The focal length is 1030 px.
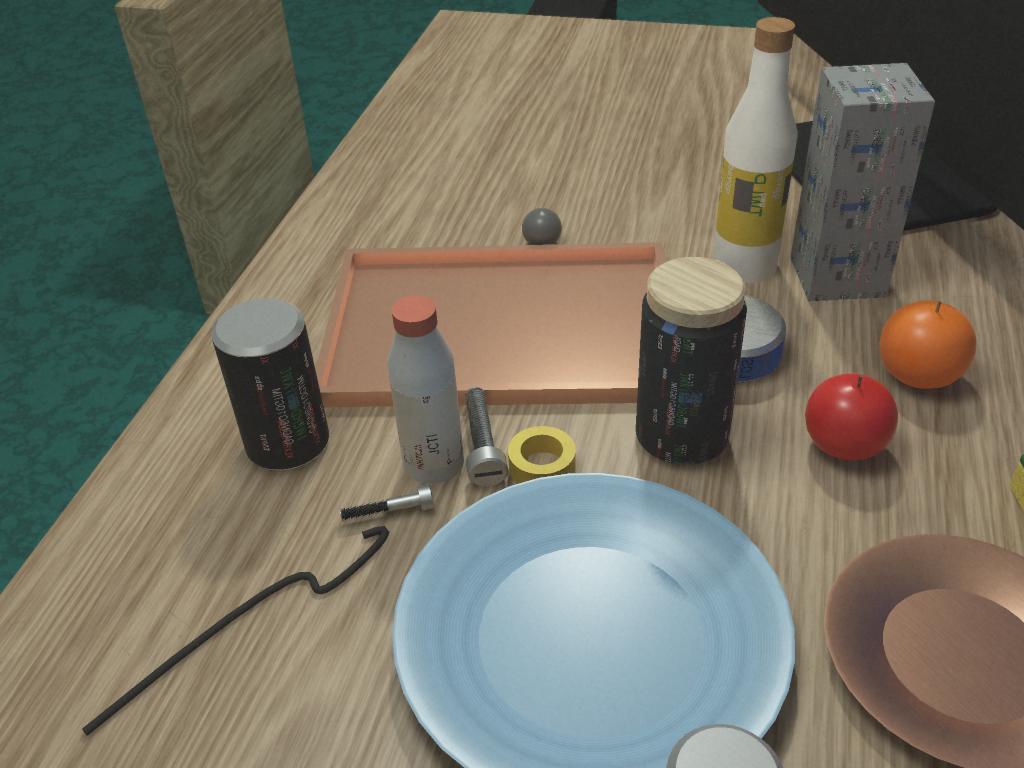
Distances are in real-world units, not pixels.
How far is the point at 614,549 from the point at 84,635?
36.2 centimetres

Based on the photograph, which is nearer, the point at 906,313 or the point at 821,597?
the point at 821,597

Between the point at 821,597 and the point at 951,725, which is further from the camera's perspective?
the point at 821,597

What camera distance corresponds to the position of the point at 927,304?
0.814 meters

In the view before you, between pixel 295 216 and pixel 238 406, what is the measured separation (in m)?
0.369

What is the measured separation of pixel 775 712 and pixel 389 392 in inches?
15.40

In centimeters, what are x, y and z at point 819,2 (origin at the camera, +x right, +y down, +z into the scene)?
(33.3, -41.4, 112.1)

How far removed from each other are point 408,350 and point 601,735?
0.278 m

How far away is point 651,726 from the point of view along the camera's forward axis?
618mm

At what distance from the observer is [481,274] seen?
0.976 meters

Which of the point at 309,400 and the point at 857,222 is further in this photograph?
the point at 857,222

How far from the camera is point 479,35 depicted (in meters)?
1.397

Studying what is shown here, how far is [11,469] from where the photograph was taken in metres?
2.156

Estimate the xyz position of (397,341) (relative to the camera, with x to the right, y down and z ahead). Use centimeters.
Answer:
(-7.8, -2.9, 70.8)

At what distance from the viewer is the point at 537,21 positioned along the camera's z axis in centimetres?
142.5

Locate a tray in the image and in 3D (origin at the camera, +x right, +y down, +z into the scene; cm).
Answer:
[496, 320], at (-1.4, -5.7, 92.2)

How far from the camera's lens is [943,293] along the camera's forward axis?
3.049 feet

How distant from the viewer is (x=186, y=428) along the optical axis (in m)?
0.837
